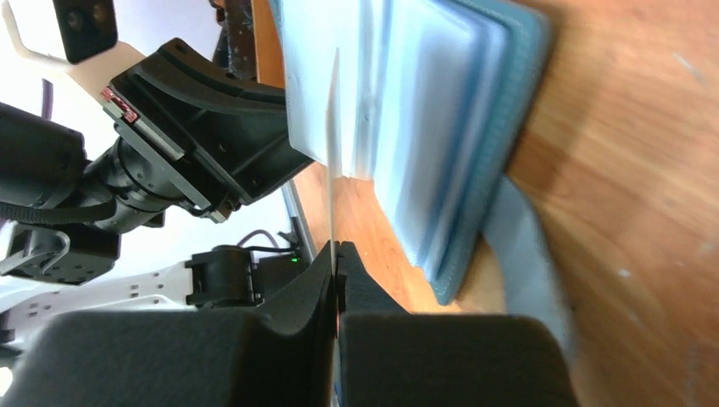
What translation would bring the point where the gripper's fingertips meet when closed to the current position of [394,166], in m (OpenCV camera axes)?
(0.023, -0.034, 0.008)

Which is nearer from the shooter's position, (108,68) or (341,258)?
(341,258)

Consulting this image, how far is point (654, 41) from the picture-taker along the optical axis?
0.203 feet

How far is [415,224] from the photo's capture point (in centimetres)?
14.5

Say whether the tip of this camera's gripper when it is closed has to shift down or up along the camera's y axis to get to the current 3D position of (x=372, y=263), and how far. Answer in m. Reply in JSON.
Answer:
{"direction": "down", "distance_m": 0.020}

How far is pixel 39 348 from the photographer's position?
0.102ft

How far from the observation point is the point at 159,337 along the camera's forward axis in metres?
0.03

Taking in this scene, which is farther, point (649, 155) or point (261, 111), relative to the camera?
point (261, 111)

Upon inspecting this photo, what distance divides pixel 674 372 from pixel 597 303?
0.02 metres

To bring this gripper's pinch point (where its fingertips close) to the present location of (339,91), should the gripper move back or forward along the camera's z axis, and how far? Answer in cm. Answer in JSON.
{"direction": "forward", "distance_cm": 2.5}

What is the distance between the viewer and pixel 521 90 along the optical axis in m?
0.09

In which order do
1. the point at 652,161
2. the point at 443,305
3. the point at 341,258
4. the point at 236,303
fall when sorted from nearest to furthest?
the point at 652,161, the point at 341,258, the point at 443,305, the point at 236,303

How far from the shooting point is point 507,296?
3.99 inches

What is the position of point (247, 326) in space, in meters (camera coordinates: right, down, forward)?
(-0.010, 0.012, 0.034)

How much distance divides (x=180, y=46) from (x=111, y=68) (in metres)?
0.04

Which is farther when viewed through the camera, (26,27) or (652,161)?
(26,27)

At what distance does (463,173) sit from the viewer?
0.11 meters

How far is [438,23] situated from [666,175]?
0.07 metres

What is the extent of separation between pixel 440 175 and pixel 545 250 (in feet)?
0.14

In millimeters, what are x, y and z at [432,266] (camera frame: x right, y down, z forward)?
(29, 25, 137)

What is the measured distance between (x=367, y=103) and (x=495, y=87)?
0.08 metres

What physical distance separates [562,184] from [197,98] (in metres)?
0.18

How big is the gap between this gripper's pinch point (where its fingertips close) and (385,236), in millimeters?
60

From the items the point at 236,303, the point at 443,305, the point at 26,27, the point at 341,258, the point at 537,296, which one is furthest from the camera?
the point at 236,303

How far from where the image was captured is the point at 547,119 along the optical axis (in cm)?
8.6

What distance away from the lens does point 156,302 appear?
1.467 feet

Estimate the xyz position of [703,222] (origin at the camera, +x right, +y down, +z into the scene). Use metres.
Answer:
(0.056, 0.003, 0.059)
